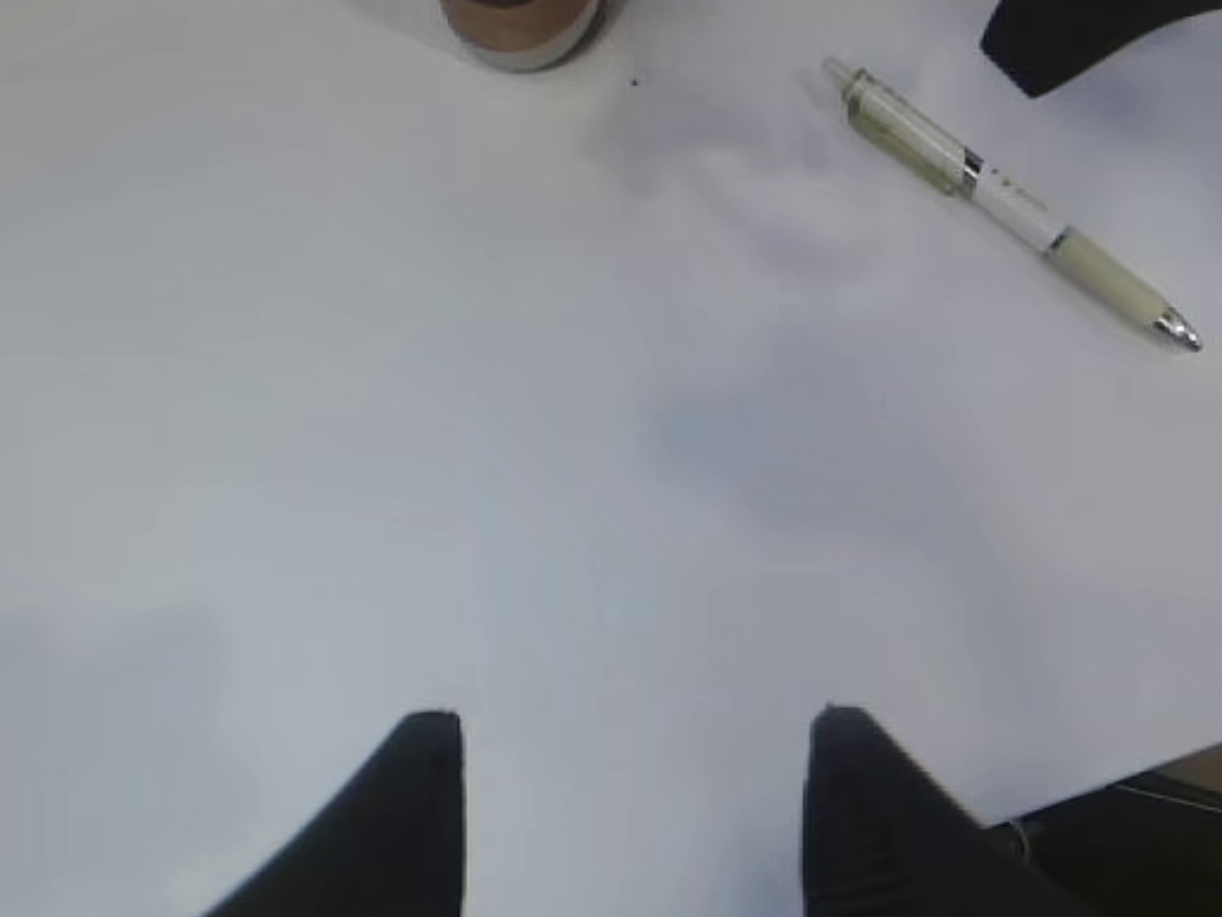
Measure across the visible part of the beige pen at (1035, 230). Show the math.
Real size ≈ 14.3 cm
Edge pixels: (829, 77), (1196, 350)
Size in pixels = √((1196 − 829)² + (350 − 77)²) = 457 px
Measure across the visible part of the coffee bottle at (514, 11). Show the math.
Real size ≈ 4.7 cm
Edge pixels: (446, 11), (599, 11)
Size in pixels = 599 − 446 = 153 px
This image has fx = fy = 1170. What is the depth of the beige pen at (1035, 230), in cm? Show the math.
Depth = focal length × real size / size in pixels = 1170 × 14.3 / 457 = 36.6 cm
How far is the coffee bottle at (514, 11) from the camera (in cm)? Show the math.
Depth = focal length × real size / size in pixels = 1170 × 4.7 / 153 = 35.9 cm
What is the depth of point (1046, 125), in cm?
38.0
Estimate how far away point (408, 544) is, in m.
0.348
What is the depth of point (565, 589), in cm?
34.6
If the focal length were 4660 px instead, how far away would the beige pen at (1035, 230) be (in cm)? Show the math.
Depth = focal length × real size / size in pixels = 4660 × 14.3 / 457 = 145.8 cm
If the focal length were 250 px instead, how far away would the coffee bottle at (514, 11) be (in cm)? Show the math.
Depth = focal length × real size / size in pixels = 250 × 4.7 / 153 = 7.7 cm
